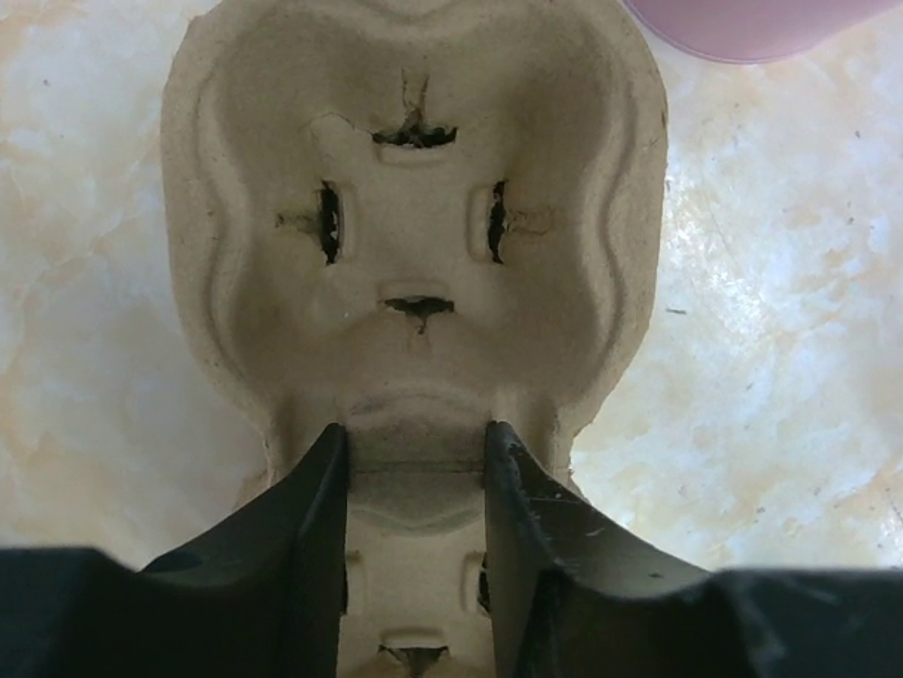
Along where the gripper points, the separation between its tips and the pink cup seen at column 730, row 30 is 11.4cm.
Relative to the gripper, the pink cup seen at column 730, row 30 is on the right.
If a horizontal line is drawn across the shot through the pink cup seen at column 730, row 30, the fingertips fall below it.
